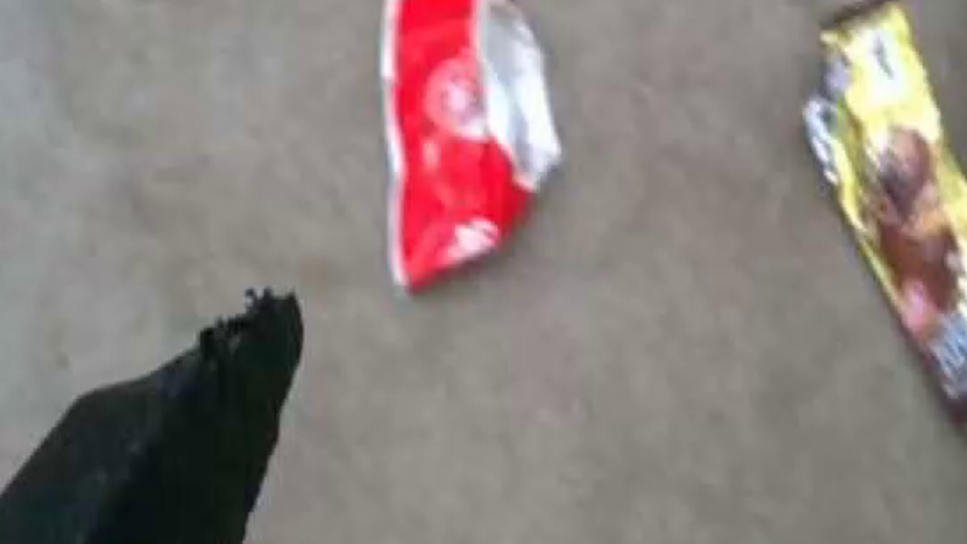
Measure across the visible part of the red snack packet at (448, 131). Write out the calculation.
True size ≈ 9.8 cm
Edges: (385, 135), (555, 127)
Size in pixels = √((555 - 385)² + (135 - 127)²) = 170 px
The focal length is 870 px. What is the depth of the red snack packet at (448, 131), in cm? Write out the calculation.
Distance from the camera = focal length · true size / size in pixels = 870 · 9.8 / 170 = 50.2 cm
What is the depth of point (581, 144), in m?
0.522
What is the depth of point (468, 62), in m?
0.494
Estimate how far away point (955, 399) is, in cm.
45.8
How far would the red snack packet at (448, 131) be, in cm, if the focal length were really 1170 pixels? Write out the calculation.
Distance from the camera = focal length · true size / size in pixels = 1170 · 9.8 / 170 = 67.4 cm
